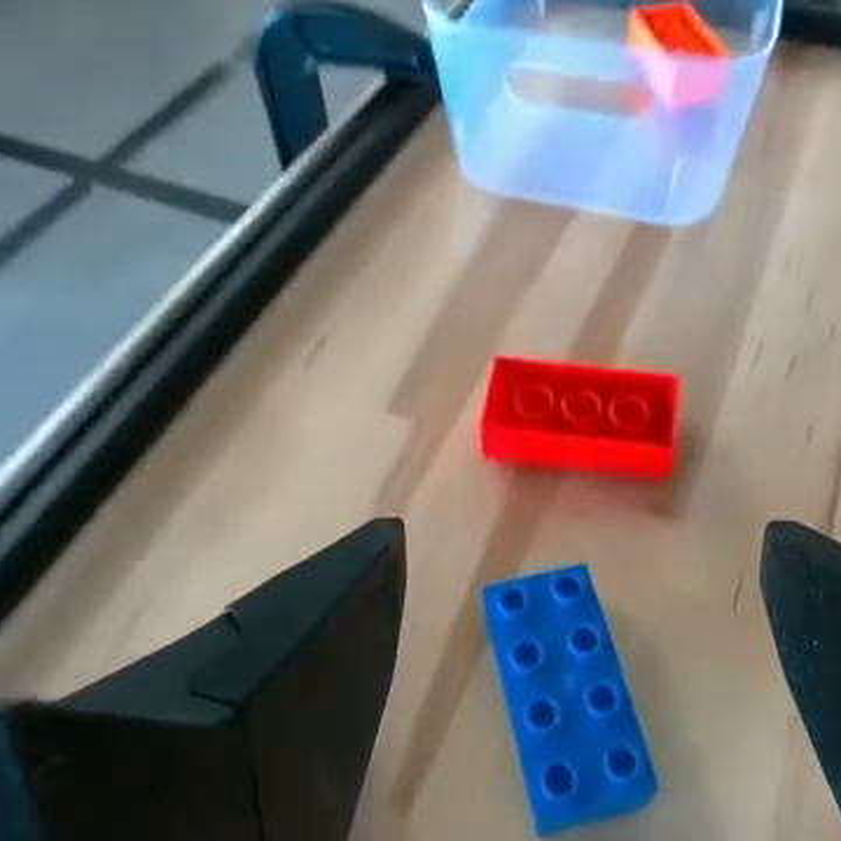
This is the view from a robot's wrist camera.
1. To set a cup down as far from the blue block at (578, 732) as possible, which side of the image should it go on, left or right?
left
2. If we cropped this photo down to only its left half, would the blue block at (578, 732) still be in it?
no
